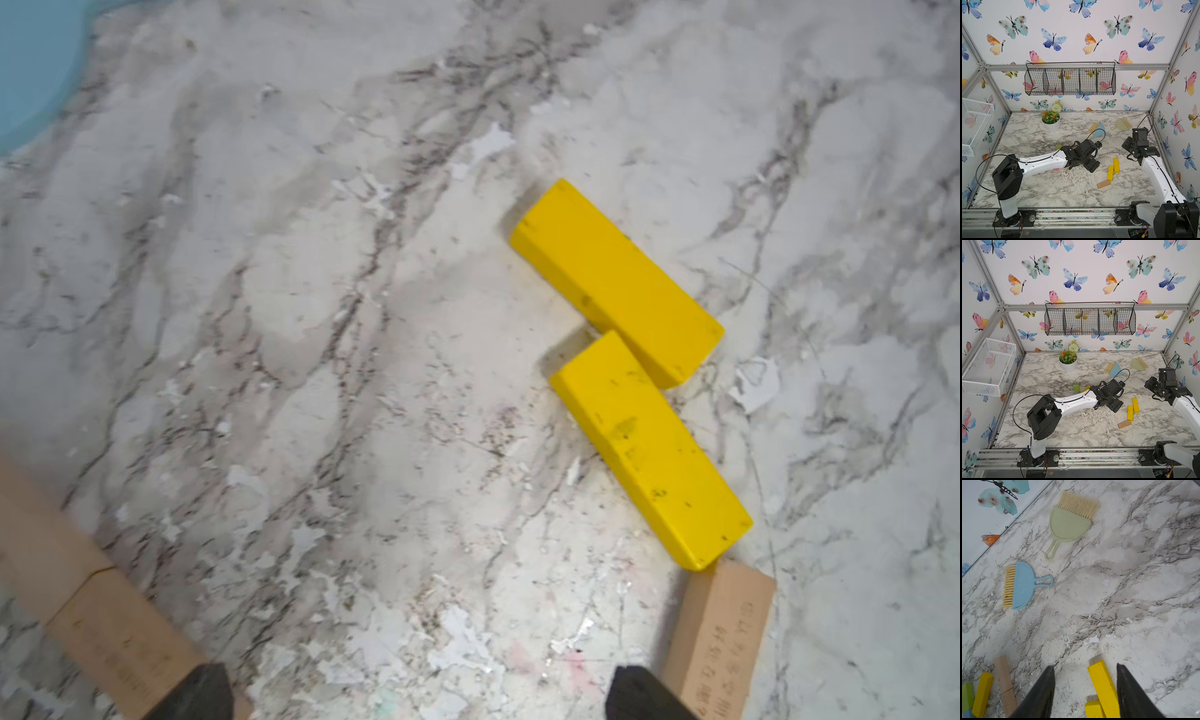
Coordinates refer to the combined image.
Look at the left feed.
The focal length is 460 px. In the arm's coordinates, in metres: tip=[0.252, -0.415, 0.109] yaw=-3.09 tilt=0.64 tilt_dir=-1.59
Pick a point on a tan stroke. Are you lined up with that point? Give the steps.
Tan stroke: pixel (55, 568)
Going straight down, the gripper lands at: (401, 598)
Gap right in the picture ≈ -0.130 m
Gap up in the picture ≈ 0.013 m
Picture right, in the arm's axes = (cos(yaw), sin(yaw)) = (cos(-3.09), sin(-3.09)) = (-0.999, -0.052)
Picture up, in the arm's axes = (-sin(yaw), cos(yaw)) = (0.052, -0.999)
Move = gap right * picture right + gap up * picture up = -0.130 * (-0.999, -0.052) + 0.013 * (0.052, -0.999) = (0.131, -0.006) m
Target = tip + move = (0.252, -0.415) + (0.131, -0.006) = (0.383, -0.421) m
Length of the move = sqrt(0.131^2 + (-0.006)^2) = 0.131 m
Lined up (within 0.02 m)? 0.131 >= 0.02, so no
